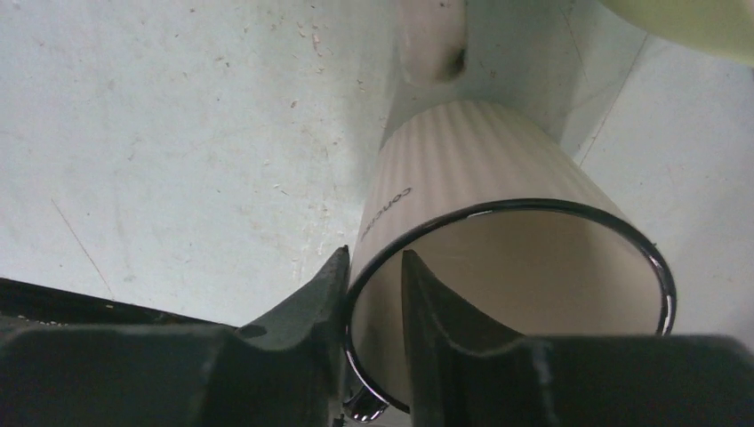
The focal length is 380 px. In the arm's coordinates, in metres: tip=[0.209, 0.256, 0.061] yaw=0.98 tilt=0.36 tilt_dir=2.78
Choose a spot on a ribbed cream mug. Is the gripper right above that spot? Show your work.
Ribbed cream mug: at (483, 200)
Going straight down, the gripper lands at: (376, 257)
Gap right in the picture ≈ 0.028 m
Gap up in the picture ≈ 0.049 m
Picture right, in the arm's axes = (cos(yaw), sin(yaw)) = (cos(0.98), sin(0.98)) = (0.557, 0.830)
Picture up, in the arm's axes = (-sin(yaw), cos(yaw)) = (-0.830, 0.557)
Move = gap right × picture right + gap up × picture up = 0.028 × (0.557, 0.830) + 0.049 × (-0.830, 0.557) = (-0.025, 0.051) m
Target = tip + move = (0.209, 0.256) + (-0.025, 0.051) = (0.184, 0.307) m
Distance to move = √((-0.025)² + 0.051²) = 0.057 m
Lined up (within 0.02 m)? 0.057 ≥ 0.02, so no
